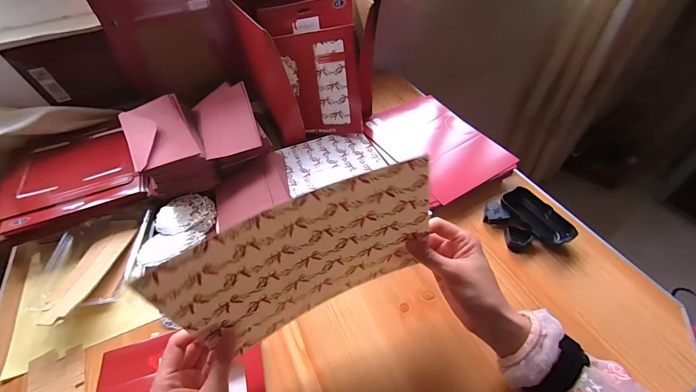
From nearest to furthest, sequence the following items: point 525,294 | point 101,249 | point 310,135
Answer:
point 525,294 → point 101,249 → point 310,135

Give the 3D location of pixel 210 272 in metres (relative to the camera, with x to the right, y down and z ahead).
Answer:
(-0.117, 0.065, 0.271)

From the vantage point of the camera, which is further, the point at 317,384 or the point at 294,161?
the point at 294,161

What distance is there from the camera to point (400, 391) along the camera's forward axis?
0.36 m

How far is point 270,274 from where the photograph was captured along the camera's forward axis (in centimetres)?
30.9

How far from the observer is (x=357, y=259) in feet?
1.16

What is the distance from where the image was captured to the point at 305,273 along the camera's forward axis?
33.4 cm

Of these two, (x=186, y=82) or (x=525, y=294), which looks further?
(x=186, y=82)

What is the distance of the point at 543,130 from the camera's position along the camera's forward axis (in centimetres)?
132.1

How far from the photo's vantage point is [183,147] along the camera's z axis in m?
0.52

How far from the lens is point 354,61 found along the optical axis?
56.2cm

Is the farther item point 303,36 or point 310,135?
point 310,135

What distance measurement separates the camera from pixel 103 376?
0.39 m

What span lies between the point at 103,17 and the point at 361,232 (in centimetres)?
62.3

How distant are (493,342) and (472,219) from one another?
0.746ft

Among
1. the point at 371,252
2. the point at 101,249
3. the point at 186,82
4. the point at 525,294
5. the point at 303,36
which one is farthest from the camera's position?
the point at 186,82

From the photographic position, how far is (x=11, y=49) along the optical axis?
55.8 centimetres

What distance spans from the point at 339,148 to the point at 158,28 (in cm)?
43.2

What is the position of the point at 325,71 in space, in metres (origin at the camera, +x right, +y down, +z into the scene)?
(-0.041, -0.230, 0.587)

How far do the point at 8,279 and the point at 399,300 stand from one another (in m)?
0.59

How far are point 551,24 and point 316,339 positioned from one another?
4.083 ft

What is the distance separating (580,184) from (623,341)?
164.2cm

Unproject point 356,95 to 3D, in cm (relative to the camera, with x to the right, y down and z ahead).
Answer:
(1.6, -18.6, 58.6)
